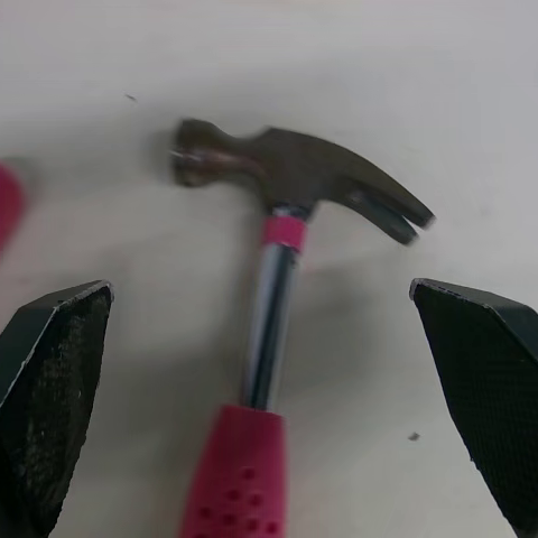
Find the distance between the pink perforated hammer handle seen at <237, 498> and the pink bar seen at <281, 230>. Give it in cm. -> The distance separating the pink perforated hammer handle seen at <237, 498> and the pink bar seen at <281, 230> is roughly 6.7 centimeters.
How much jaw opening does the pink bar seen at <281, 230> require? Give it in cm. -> Side to side, the width of the pink bar seen at <281, 230> is about 1.1 centimeters.
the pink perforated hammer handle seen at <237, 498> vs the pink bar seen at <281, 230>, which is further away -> Comparing the pink bar seen at <281, 230> and the pink perforated hammer handle seen at <237, 498>, the more distant object is the pink bar.
